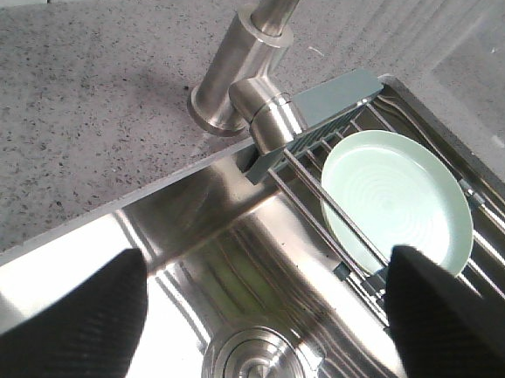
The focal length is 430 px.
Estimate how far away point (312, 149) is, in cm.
46.5
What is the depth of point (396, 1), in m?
0.735
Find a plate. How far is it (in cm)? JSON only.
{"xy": [411, 194], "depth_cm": 49.8}
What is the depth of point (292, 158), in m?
0.417
